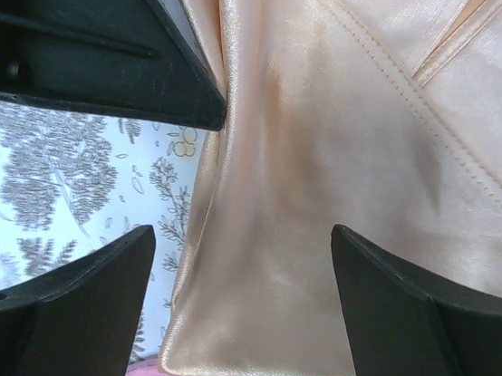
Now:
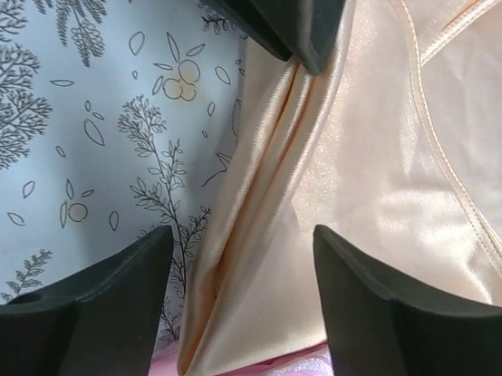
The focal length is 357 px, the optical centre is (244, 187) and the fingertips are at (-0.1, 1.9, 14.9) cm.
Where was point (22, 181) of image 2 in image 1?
[106, 218]
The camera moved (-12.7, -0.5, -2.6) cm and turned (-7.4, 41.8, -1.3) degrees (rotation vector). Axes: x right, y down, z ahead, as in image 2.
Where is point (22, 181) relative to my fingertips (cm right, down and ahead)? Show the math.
Same point in image 1: (106, 218)
Lens distortion: small
Without the rotation = (106, 218) rotated by (7.4, -41.8, 1.3) degrees = (-453, 165)
Disparity in x = -453 - 22 = -475 px
Pixels from centre = -453 - 244 = -697 px
Depth = (focal length * move right - pixels from centre * move ahead) / disparity = (357 * (-12.7) - (-697) * (-2.6)) / (-475) = (-4533.9 - 1812.2) / (-475) = -6346.1 / (-475) = 13.4 cm
Right of the camera = (x - centre x) * depth / focal length = (22 - 244) * 13.4 / 357 = -8.3 cm
Down from the camera = (y - centre y) * depth / focal length = (181 - 187) * 13.4 / 357 = -0.2 cm
From the fingertips = (right, down, depth) - fingertips = (-8.3, -0.2, 13.4) - (-0.1, 1.9, 14.9) = (-8.2, -2.1, -1.5) cm
Would closing now pinch that exact spot? no
